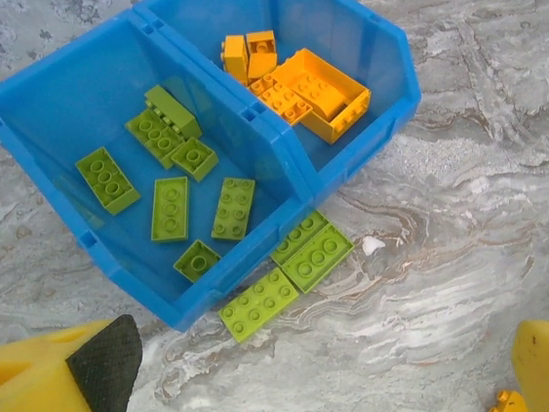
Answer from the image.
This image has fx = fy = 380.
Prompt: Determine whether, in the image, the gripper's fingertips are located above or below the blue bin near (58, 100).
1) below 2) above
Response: 1) below

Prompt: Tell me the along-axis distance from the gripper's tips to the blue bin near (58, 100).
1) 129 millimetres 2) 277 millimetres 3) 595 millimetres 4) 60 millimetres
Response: 2) 277 millimetres

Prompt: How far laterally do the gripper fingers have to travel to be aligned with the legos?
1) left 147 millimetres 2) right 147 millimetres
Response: 1) left 147 millimetres

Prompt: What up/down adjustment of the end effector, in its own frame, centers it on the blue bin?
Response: Up 4 millimetres

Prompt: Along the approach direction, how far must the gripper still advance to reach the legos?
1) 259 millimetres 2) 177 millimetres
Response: 1) 259 millimetres

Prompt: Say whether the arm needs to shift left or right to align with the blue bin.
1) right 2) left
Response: 2) left

